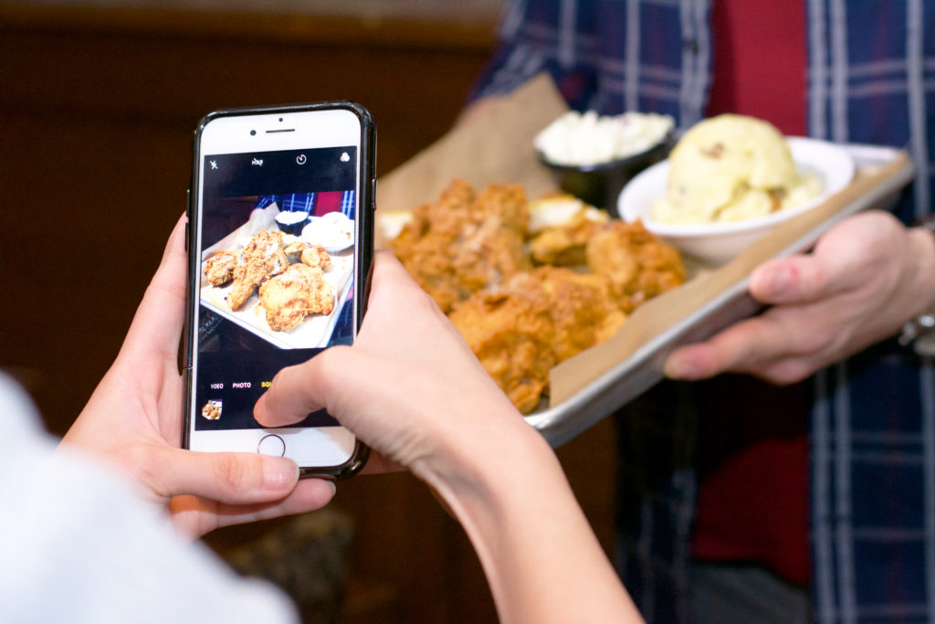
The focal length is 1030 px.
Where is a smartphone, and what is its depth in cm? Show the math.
Pixel: (275, 270)
Endpoints: (256, 450), (295, 105)
Size in pixels = sqrt((295 - 256)^2 + (450 - 105)^2) = 347 px
True size: about 13.7 cm
Depth = focal length * true size / size in pixels = 1030 * 13.7 / 347 = 40.7 cm
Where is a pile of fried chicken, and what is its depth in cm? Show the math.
Pixel: (530, 278)
Endpoints: (393, 249), (678, 283)
Size in pixels = sqrt((678 - 393)^2 + (283 - 249)^2) = 287 px
True size: about 17.2 cm
Depth = focal length * true size / size in pixels = 1030 * 17.2 / 287 = 61.7 cm
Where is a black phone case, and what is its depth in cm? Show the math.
Pixel: (361, 251)
Endpoints: (299, 473), (310, 103)
Size in pixels = sqrt((310 - 299)^2 + (473 - 103)^2) = 370 px
True size: about 14.7 cm
Depth = focal length * true size / size in pixels = 1030 * 14.7 / 370 = 40.9 cm
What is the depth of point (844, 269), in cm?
58.4
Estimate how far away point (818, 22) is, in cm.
68.6
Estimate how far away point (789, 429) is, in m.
0.698
